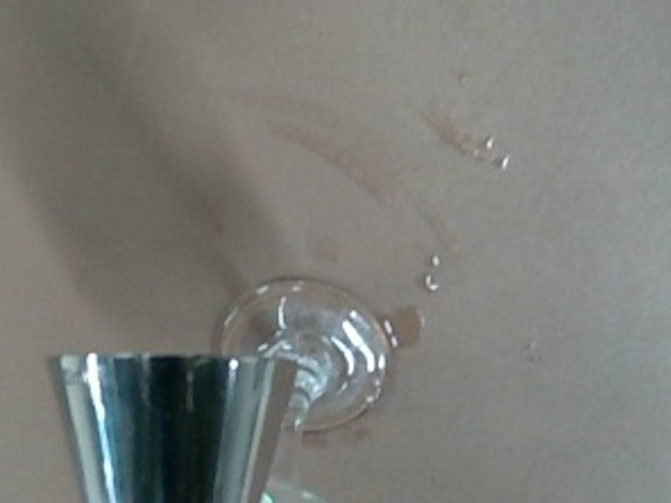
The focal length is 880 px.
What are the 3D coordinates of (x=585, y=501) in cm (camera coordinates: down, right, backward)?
(10.3, 10.1, -36.5)

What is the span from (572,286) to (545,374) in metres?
0.038

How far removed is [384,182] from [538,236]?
0.057m

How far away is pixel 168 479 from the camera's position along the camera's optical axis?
0.123m

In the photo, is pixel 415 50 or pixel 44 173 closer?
pixel 415 50

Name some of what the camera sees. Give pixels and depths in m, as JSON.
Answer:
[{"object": "shiny metal cone-shaped cup", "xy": [168, 495], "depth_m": 0.124}]

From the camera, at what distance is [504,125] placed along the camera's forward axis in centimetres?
30.2

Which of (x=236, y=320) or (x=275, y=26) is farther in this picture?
(x=236, y=320)

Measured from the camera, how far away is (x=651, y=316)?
328 mm

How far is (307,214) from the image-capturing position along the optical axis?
31.9cm

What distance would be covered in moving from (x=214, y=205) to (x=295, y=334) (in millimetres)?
59

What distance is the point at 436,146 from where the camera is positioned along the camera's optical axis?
306mm

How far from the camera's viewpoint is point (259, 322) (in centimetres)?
33.8

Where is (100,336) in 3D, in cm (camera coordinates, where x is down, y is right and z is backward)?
(3.4, -9.5, -34.5)

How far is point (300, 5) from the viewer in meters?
0.289

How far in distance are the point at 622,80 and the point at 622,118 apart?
0.012 m

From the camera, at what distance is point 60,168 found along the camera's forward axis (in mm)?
316

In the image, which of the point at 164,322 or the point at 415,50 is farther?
the point at 164,322
